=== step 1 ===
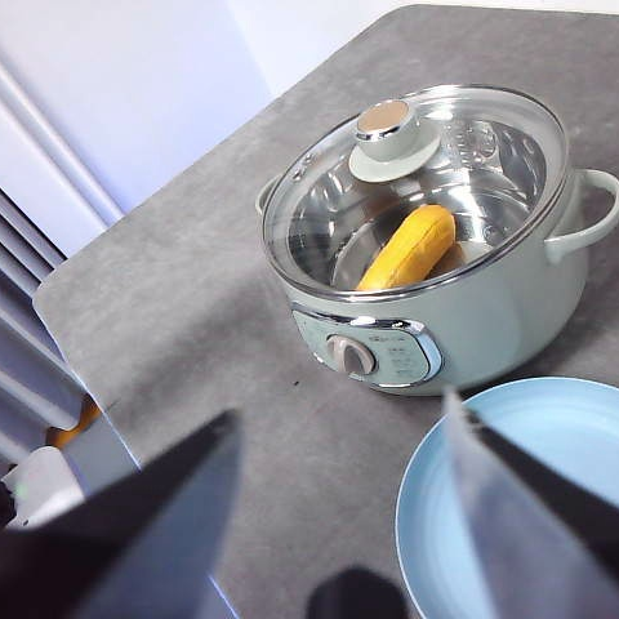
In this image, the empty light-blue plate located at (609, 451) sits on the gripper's right.
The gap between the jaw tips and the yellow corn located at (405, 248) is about 35.3 cm.
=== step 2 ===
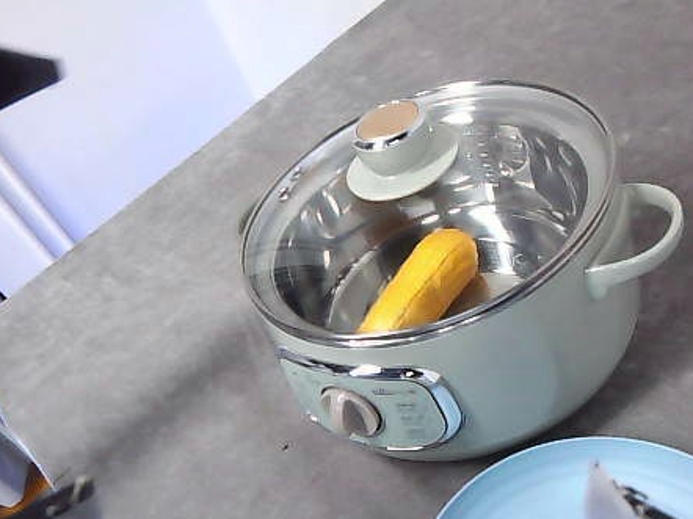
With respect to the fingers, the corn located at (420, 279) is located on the right.
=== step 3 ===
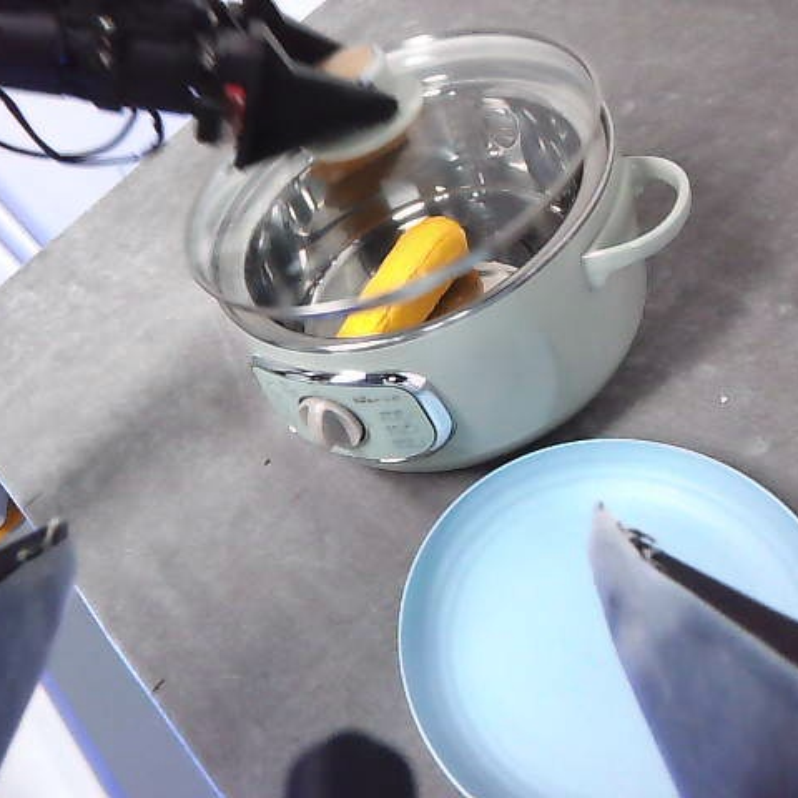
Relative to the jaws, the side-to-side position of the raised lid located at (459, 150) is 8.0 cm right.
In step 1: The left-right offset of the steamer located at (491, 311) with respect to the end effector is 9.6 cm right.
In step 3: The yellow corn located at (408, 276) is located 34.1 cm from the end effector's fingertips.
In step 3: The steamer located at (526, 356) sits 26.3 cm from the gripper's fingertips.
